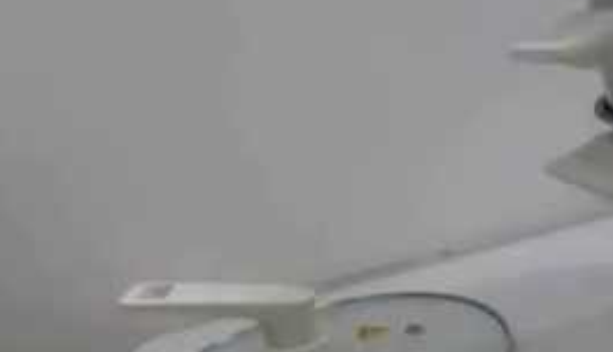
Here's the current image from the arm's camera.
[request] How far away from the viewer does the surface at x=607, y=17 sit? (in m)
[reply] Close to 0.35 m.
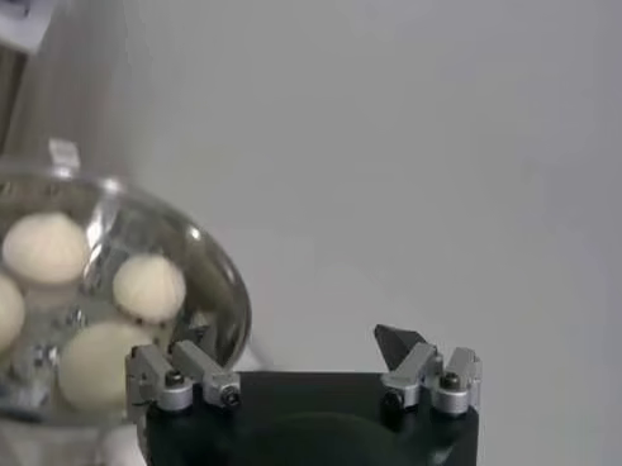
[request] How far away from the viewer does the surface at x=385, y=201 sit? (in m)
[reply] Close to 0.58 m.
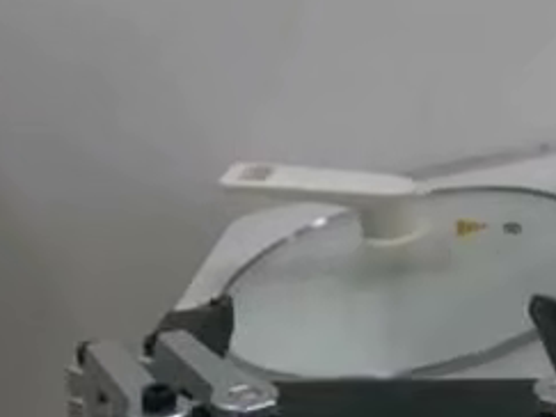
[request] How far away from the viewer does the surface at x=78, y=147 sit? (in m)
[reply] Close to 0.88 m.
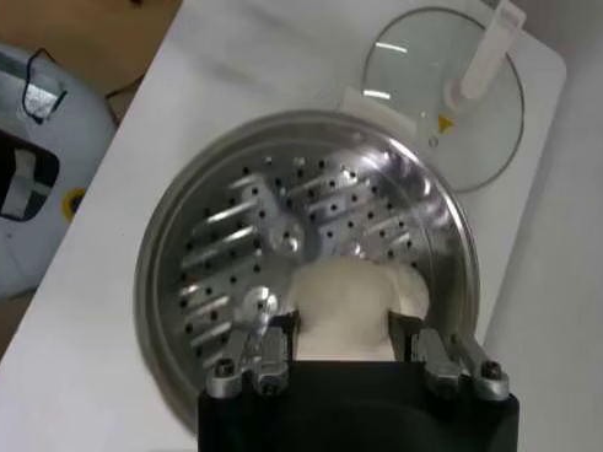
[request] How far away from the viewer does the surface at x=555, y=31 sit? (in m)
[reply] Close to 0.84 m.
